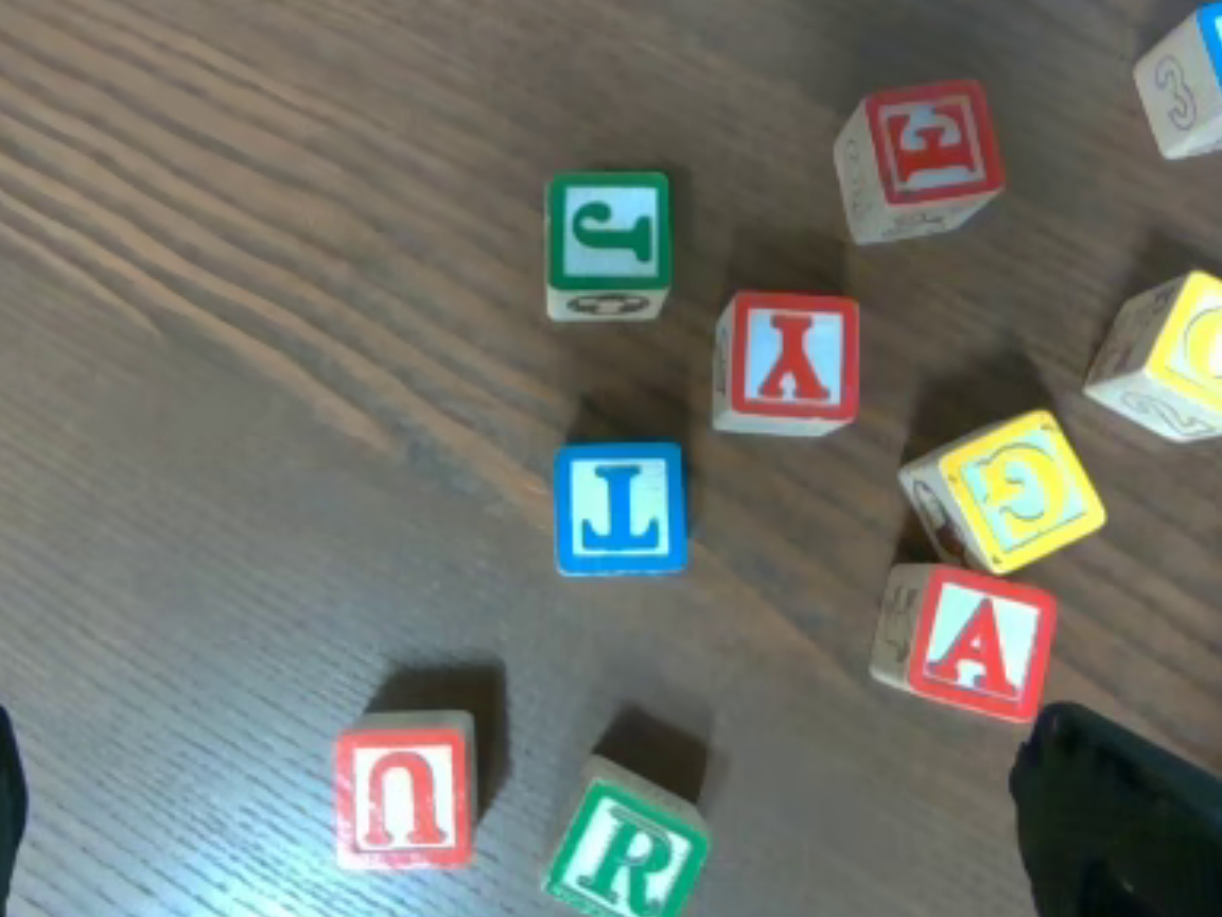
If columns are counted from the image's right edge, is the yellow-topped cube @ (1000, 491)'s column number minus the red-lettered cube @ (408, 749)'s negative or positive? negative
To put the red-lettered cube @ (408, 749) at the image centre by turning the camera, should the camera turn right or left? left
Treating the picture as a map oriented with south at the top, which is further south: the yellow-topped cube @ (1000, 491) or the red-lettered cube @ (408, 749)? the yellow-topped cube
